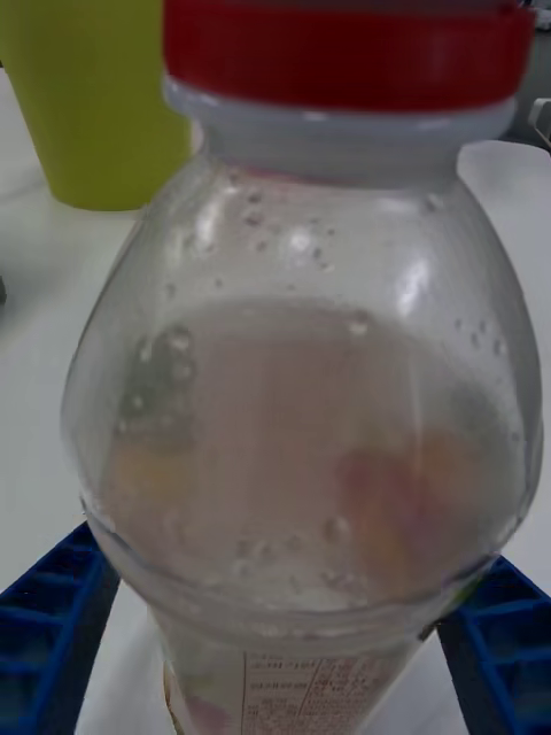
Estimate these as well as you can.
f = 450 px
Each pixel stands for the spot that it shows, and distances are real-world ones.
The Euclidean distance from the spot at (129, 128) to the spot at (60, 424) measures 12 inches.
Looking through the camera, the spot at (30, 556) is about 8 inches away.
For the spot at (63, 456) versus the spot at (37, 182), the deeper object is the spot at (37, 182).
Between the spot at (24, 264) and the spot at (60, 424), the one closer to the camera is the spot at (60, 424).
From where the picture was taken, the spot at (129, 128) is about 17 inches away.
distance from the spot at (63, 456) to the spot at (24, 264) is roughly 9 inches
